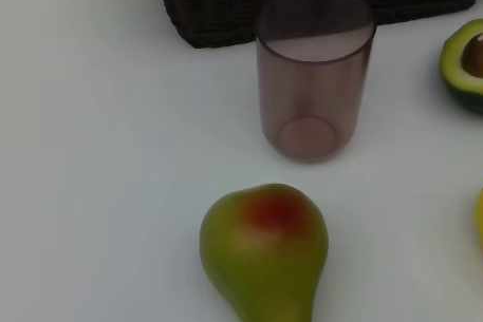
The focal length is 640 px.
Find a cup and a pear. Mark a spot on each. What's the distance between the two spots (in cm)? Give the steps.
Cup: pixel (316, 30), depth ≈ 39.1 cm
Pear: pixel (264, 241), depth ≈ 33.5 cm
Offset across the image ≈ 13.0 cm
Depth offset = 39.1 − 33.5 = 5.6 cm
Straight-line distance = √(offset across the image² + depth offset²) = √(13.0² + 5.6²) = 14.2 cm
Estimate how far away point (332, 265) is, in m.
0.389
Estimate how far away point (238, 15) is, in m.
0.474
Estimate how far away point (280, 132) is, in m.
0.414
